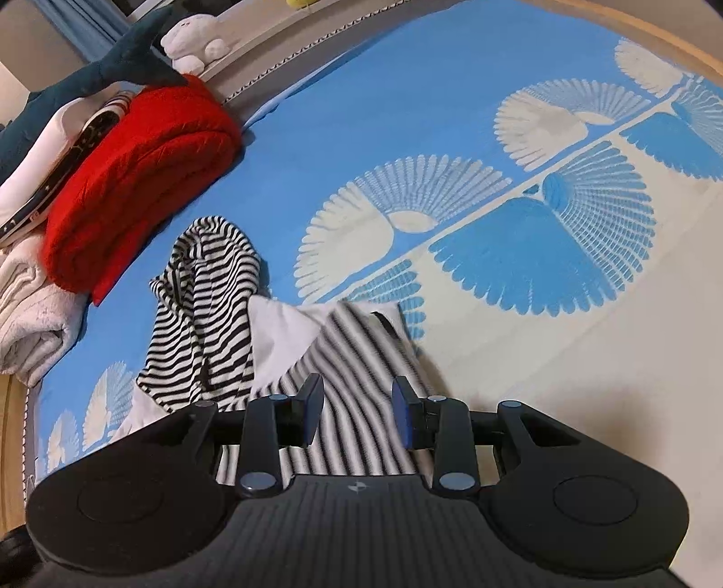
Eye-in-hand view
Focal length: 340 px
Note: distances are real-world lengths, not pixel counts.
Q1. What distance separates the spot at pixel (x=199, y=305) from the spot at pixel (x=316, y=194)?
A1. 22.3 cm

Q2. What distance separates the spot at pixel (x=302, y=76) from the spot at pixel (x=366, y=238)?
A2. 64.1 cm

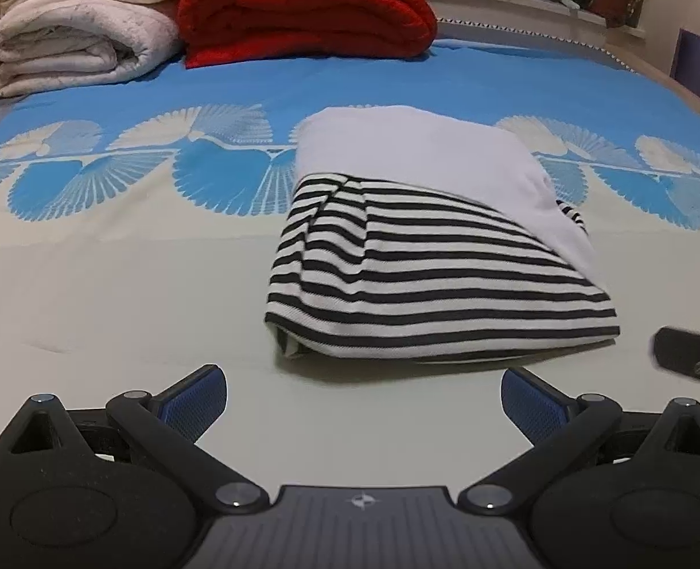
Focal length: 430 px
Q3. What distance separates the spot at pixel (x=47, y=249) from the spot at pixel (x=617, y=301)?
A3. 61.3 cm

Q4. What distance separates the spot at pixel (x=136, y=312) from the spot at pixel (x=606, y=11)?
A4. 169.8 cm

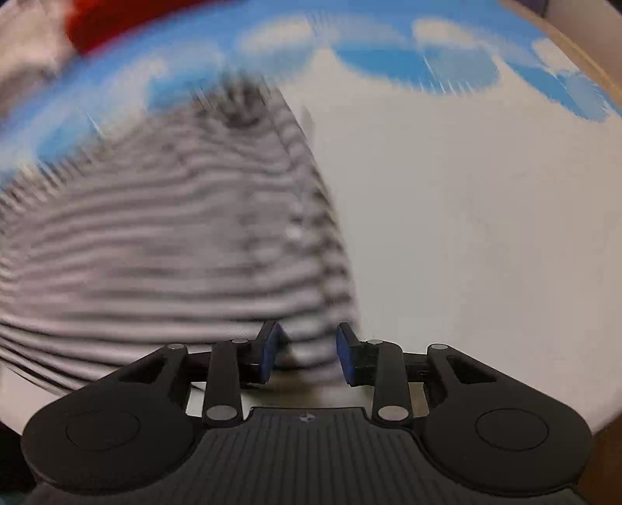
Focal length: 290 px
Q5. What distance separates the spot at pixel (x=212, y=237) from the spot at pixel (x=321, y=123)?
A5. 17.1 cm

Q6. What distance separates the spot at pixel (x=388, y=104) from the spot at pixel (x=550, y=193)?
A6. 19.8 cm

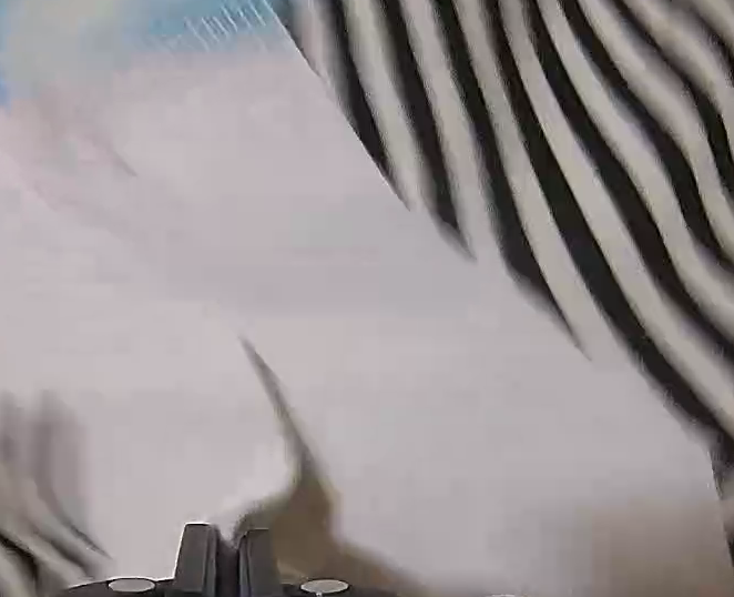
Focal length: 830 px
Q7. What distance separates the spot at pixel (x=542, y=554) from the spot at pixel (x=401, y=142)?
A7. 11.1 cm

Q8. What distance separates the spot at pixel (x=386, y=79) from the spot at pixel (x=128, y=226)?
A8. 8.7 cm

